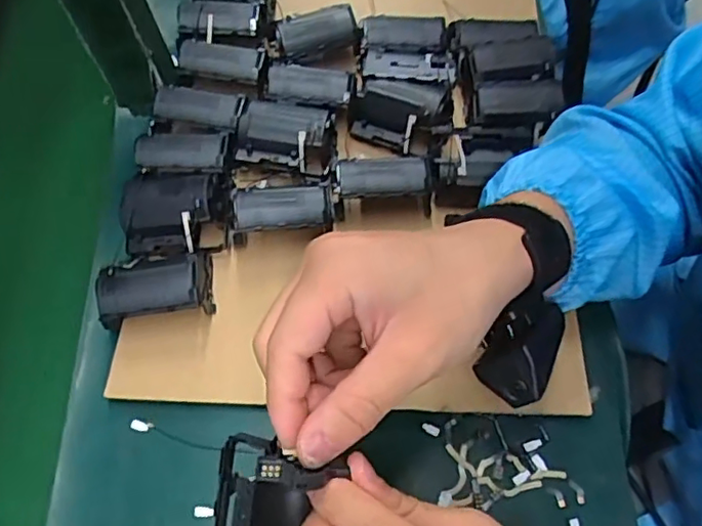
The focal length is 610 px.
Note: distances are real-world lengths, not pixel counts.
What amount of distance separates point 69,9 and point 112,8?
2.7cm

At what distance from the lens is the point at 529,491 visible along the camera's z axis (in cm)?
36.1

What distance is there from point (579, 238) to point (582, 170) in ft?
0.12

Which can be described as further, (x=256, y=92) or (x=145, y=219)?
(x=256, y=92)

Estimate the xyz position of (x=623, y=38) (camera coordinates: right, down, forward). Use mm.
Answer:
(353, -291, 791)

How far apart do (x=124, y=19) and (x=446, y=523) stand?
376 mm

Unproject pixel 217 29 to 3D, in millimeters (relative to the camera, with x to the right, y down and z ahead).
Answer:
(-104, -184, 479)

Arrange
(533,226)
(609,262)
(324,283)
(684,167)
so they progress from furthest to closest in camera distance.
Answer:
1. (684,167)
2. (609,262)
3. (533,226)
4. (324,283)

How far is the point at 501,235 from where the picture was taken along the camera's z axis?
11.53 inches

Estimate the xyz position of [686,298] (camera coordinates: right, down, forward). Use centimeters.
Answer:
(26.4, 2.8, 48.0)

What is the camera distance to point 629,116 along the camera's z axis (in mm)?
399

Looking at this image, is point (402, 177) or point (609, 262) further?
point (402, 177)

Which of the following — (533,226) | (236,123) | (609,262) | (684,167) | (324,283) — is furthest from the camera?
(236,123)

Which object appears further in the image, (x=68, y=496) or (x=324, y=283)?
(x=68, y=496)

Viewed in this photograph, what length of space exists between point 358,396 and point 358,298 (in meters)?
0.04

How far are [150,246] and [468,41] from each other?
0.914 feet

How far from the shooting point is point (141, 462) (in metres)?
0.38

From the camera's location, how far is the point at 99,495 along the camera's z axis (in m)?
0.37

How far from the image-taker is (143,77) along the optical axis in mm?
455

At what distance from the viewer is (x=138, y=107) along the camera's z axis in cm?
47.8

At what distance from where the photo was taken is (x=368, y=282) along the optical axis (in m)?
0.25

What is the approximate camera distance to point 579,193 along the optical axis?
33.4cm

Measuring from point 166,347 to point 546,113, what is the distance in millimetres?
305
